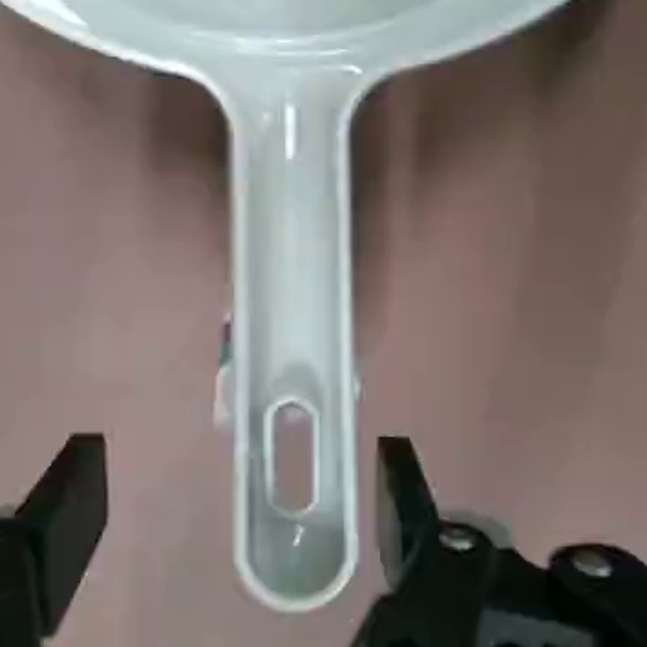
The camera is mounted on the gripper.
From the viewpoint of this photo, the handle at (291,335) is 16.7 cm away.
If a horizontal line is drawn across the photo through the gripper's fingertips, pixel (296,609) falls below it.
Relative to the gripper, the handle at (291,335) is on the right.
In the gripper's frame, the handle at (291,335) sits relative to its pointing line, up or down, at 2.6 cm up.
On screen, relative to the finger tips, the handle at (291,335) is higher.
